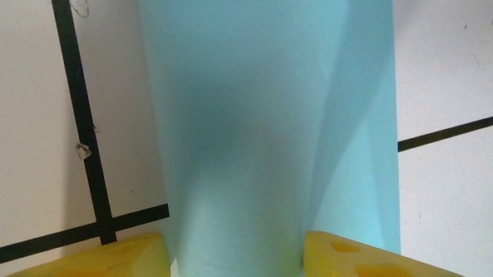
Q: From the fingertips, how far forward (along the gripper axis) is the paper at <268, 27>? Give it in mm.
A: The paper at <268, 27> is 29mm ahead.
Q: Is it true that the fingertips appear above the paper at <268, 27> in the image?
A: No.
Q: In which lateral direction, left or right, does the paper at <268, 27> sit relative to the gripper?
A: That's right.
